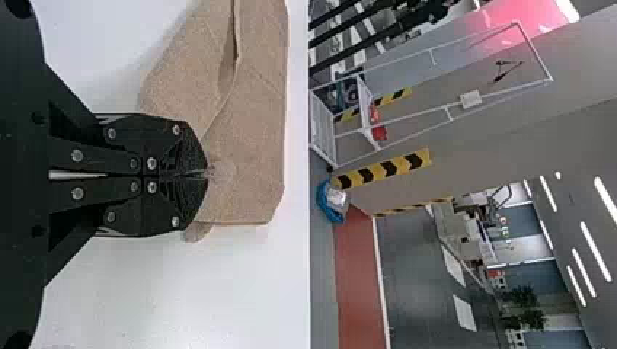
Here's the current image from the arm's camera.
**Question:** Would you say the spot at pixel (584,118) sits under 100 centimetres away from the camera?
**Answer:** no

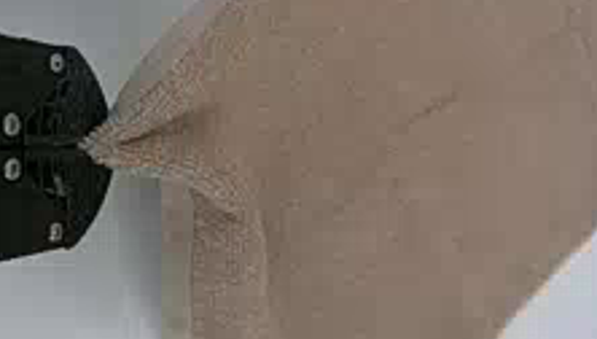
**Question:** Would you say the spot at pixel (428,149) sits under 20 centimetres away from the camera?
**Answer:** no

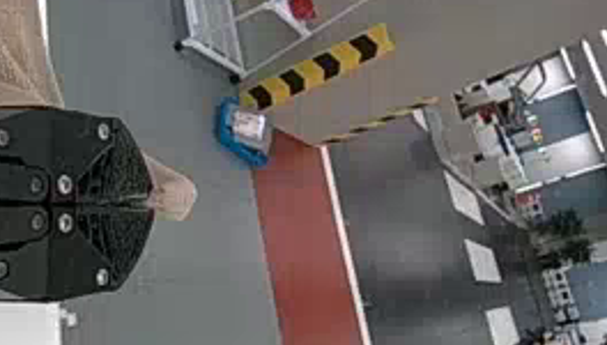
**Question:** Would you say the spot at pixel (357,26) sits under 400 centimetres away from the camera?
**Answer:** yes

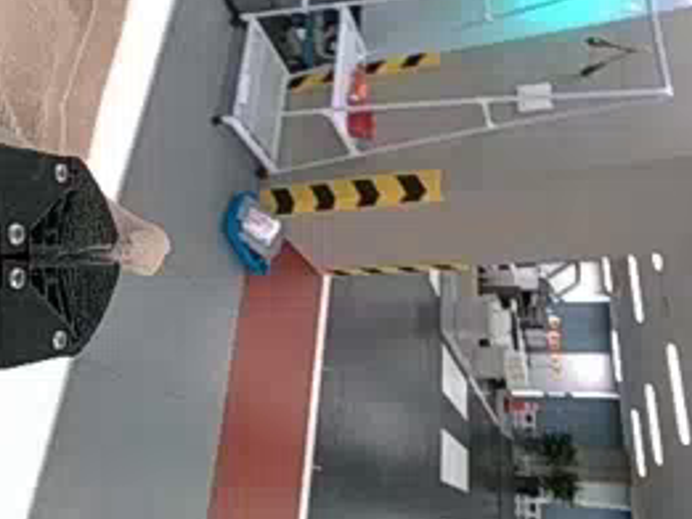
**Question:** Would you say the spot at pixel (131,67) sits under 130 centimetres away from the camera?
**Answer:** yes

